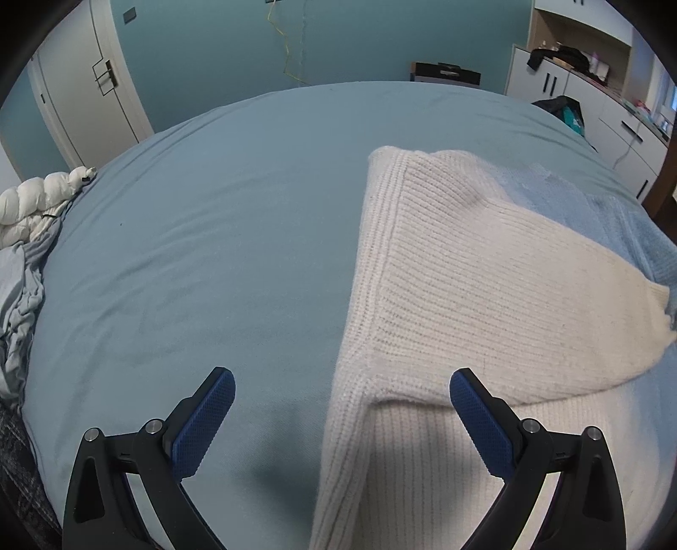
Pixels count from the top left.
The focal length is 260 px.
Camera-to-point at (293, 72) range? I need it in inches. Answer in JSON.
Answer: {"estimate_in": 41.6}
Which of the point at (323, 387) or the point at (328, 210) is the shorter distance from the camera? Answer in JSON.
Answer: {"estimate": "point at (323, 387)"}
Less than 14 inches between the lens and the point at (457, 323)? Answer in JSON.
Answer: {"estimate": true}
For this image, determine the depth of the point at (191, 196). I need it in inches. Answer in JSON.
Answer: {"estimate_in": 12.1}
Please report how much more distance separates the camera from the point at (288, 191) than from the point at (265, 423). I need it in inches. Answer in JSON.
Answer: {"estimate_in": 4.9}
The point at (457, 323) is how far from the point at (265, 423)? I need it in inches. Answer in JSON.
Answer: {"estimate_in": 6.0}
